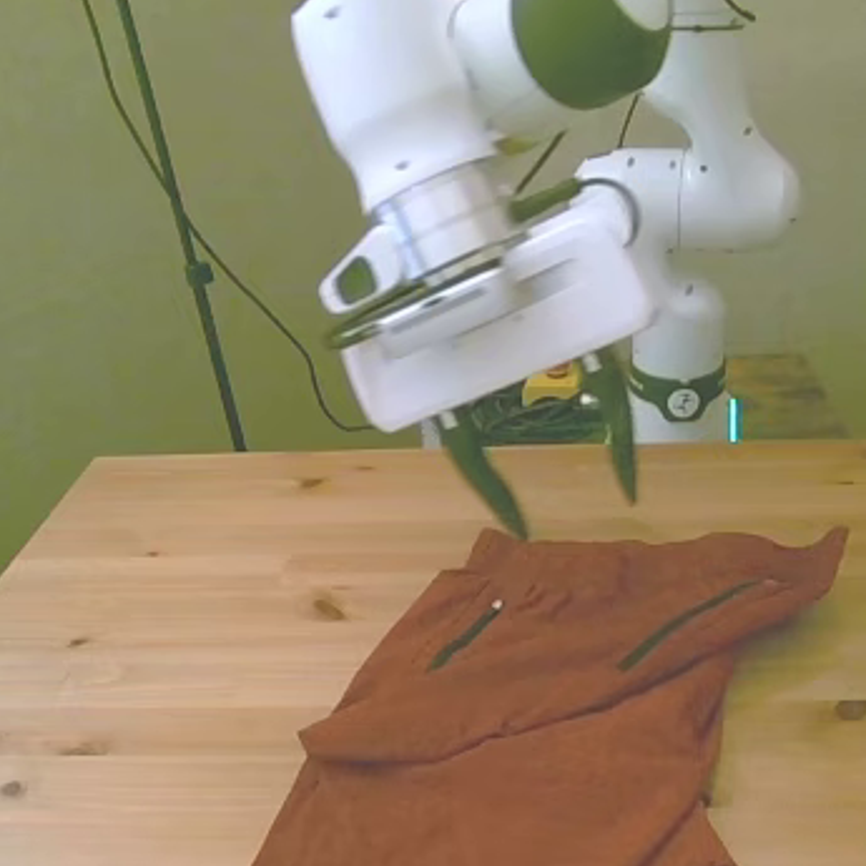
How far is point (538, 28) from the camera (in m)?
0.540
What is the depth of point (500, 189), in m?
0.574
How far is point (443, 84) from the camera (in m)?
0.552
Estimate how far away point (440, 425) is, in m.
0.639
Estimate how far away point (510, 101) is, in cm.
58.7
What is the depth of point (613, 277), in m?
0.565
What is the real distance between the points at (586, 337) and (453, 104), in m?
0.150
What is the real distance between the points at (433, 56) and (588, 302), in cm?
15.9
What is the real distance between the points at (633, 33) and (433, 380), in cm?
22.7
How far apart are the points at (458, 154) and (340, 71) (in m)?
0.077
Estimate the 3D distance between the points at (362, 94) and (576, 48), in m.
0.119
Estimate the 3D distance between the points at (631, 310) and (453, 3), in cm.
22.1
